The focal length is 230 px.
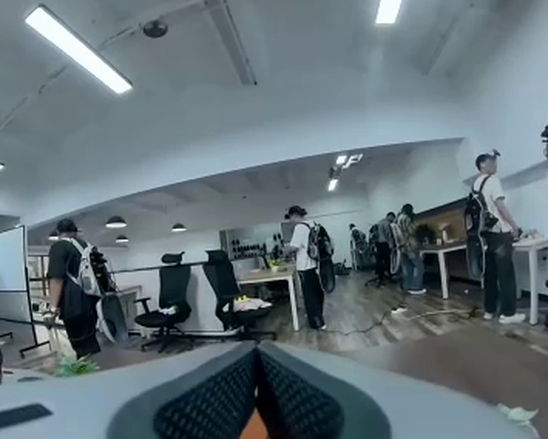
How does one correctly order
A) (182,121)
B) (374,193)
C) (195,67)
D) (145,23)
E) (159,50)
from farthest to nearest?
(374,193)
(182,121)
(195,67)
(159,50)
(145,23)

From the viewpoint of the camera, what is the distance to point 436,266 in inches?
167.61

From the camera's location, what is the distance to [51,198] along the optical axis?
139.53 inches

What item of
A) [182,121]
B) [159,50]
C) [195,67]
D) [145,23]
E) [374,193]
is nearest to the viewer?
[145,23]

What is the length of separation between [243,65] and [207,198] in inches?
135.81

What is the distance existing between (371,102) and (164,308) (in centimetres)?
377.4

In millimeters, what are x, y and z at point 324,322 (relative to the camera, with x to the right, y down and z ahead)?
(711, 1406, 3004)

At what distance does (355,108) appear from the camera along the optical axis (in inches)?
113.10

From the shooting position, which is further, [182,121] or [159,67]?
[182,121]

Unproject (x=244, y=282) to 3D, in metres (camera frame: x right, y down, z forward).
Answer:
(-0.373, 0.801, 2.892)

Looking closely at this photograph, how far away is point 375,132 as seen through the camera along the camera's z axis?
280.8cm

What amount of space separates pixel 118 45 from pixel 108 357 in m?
3.23

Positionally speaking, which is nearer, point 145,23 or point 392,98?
point 145,23

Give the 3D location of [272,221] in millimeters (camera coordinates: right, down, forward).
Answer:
(-36, 53, 5445)

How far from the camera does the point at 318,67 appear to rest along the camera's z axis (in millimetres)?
2994

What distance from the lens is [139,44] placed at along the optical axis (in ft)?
7.12

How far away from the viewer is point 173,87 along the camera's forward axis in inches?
121.33

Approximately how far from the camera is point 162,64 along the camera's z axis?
2577 millimetres

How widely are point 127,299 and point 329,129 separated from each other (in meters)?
3.62

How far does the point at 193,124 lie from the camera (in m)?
3.18

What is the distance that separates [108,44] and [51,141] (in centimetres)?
367.9

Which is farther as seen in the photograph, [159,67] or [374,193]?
[374,193]

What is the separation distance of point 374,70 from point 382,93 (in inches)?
15.37
